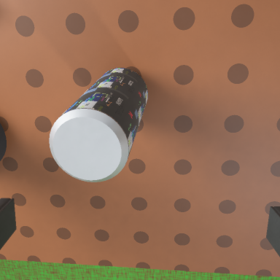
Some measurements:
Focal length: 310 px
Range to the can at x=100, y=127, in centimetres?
19.0cm.
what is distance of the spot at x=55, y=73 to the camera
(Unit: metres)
0.319m.
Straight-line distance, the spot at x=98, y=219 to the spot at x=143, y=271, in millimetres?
996mm.
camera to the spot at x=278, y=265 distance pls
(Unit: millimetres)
387mm.
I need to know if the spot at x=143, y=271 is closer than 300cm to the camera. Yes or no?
Yes.
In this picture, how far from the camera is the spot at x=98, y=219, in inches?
15.4in.
